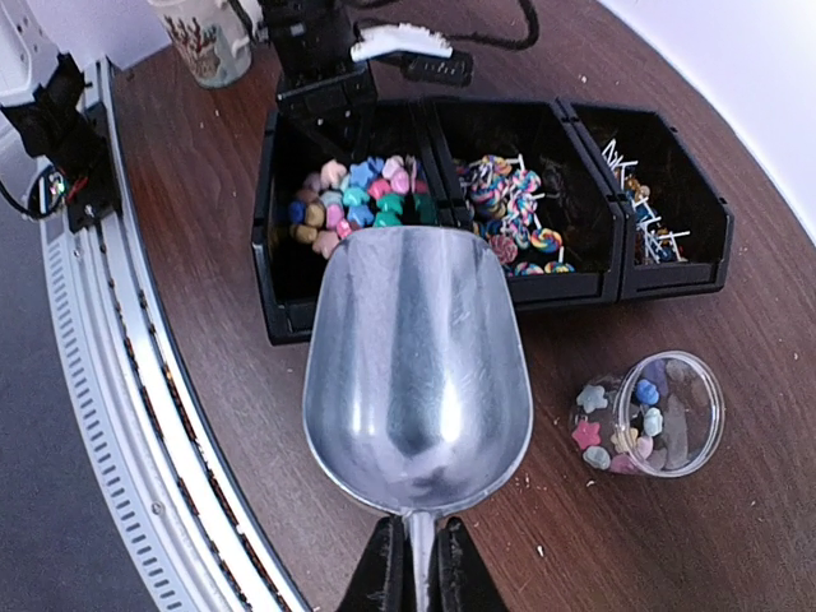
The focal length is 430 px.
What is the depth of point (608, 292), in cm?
28.6
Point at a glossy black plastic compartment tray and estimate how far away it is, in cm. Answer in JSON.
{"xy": [684, 198], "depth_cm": 33.2}
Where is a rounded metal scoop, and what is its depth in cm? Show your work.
Location: (417, 400)
Opposite edges: (304, 419), (532, 419)
Apparent size = 532 − 304 = 228 px
True size ≈ 5.9 cm
Depth = focal length × true size / apparent size = 430 × 5.9 / 228 = 11.1 cm
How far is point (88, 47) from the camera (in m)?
0.434
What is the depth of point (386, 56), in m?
0.276
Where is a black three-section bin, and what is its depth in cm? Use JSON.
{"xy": [559, 134], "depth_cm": 32.2}
